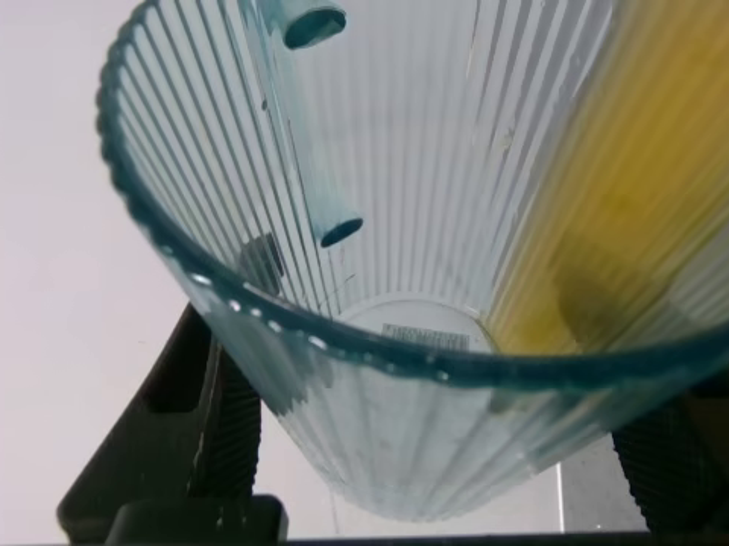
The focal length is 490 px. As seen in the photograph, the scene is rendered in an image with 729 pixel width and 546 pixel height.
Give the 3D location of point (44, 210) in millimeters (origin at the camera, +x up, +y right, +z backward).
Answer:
(50, -256, -400)

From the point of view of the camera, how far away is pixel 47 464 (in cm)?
43.1

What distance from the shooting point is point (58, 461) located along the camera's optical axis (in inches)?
16.98

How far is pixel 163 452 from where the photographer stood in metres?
0.067

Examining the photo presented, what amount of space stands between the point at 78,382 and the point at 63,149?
193 millimetres

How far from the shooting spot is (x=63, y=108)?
39.4 cm

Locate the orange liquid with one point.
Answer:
(667, 181)

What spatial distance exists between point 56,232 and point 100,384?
0.131 m

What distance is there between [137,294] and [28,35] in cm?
21.6

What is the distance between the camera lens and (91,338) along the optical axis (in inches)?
16.36

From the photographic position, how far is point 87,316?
1.353ft

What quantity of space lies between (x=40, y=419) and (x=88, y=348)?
7.7 cm

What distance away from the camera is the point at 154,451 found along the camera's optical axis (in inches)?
2.65

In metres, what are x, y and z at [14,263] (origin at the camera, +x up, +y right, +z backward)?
(0.008, -0.281, -0.402)

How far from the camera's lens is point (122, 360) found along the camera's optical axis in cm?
41.9
